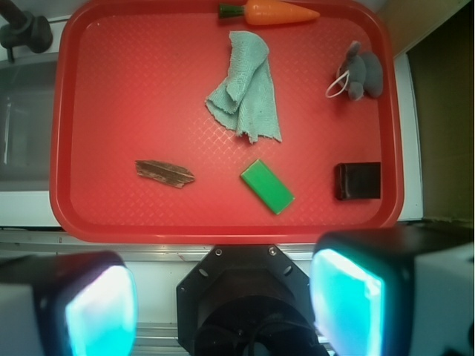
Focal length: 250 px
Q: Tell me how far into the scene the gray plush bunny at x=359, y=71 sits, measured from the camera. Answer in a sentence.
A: The gray plush bunny at x=359, y=71 has a depth from the camera of 26.3 cm.
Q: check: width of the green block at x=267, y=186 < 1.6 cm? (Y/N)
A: N
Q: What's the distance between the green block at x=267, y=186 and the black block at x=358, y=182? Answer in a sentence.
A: Between the green block at x=267, y=186 and the black block at x=358, y=182, the distance is 10.4 cm.
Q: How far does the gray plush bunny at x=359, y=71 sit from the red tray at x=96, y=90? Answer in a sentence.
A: As the crow flies, the red tray at x=96, y=90 to the gray plush bunny at x=359, y=71 is 31.3 cm.
